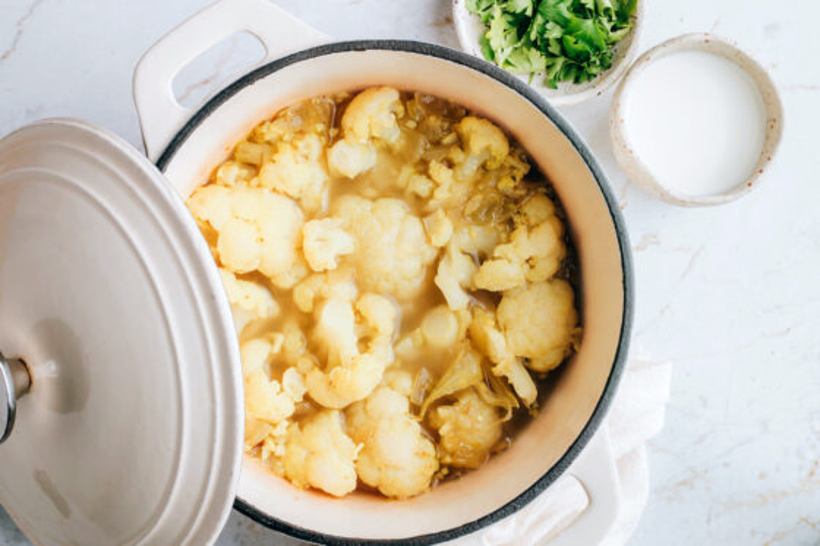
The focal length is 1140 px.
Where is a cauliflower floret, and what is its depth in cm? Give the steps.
Position in the image: (254, 230)
Opposite edges: (198, 189), (306, 273)
Apparent span = √((306 - 198)² + (273 - 189)²) = 137 px
True span ≈ 6.3 cm
Distance = focal length · true span / apparent span = 1140 · 6.3 / 137 = 52.4 cm
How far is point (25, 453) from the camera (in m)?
0.48
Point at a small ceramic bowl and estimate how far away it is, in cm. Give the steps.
Position in the image: (624, 120)
Opposite edges: (621, 167), (766, 73)
Apparent span = √((766 - 621)² + (167 - 73)²) = 173 px
True span ≈ 8.8 cm
Distance = focal length · true span / apparent span = 1140 · 8.8 / 173 = 58.0 cm
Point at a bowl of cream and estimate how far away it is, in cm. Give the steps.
Position in the image: (696, 122)
Opposite edges: (627, 174), (763, 70)
Apparent span = √((763 - 627)² + (174 - 70)²) = 171 px
True span ≈ 9.0 cm
Distance = focal length · true span / apparent span = 1140 · 9.0 / 171 = 60.0 cm
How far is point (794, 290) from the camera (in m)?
0.62
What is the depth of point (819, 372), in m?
0.62
